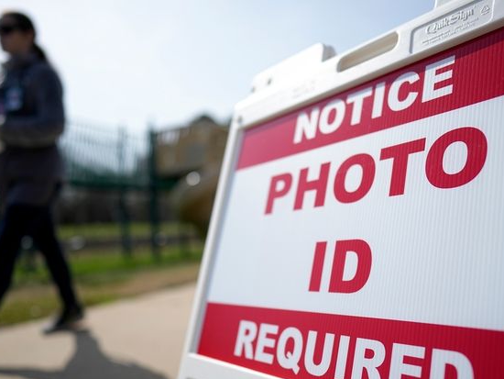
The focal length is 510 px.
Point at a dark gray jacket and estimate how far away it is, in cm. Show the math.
Position in the image: (27, 129)
Opposite edges: (25, 58), (28, 203)
Apparent size = sqrt((28 - 25)**2 + (203 - 58)**2) = 145 px
True size ~ 69.2 cm
Distance from the camera = focal length * true size / apparent size = 510 * 69.2 / 145 = 243.4 cm
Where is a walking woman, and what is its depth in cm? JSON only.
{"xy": [18, 180], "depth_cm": 242.3}
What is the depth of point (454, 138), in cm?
117.1
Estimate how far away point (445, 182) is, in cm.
115.7
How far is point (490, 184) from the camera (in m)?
1.09
